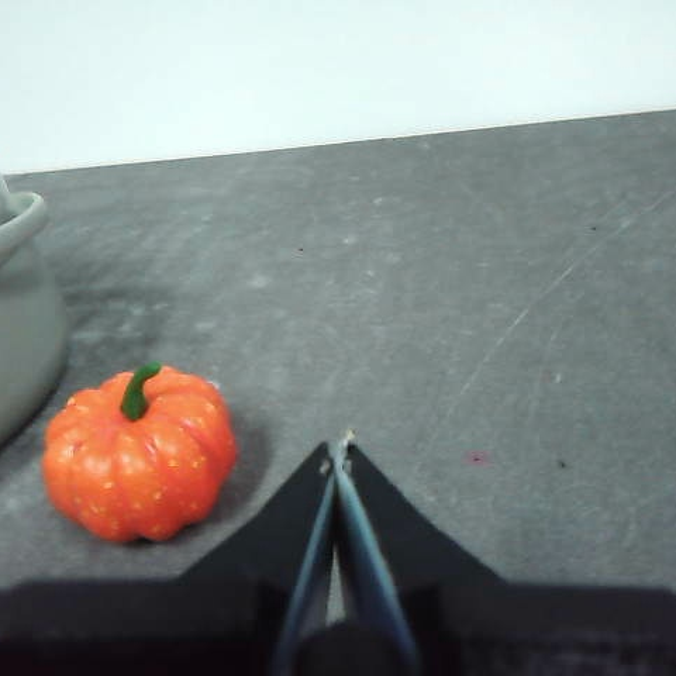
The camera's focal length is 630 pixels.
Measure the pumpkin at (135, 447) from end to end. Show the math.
Actual size ≈ 7.8 cm
Edges: (112, 377), (166, 539)
Apparent size = sqrt((166 - 112)^2 + (539 - 377)^2) = 171 px
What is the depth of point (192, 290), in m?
0.480
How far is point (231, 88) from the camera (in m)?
0.737
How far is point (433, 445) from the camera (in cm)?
30.5
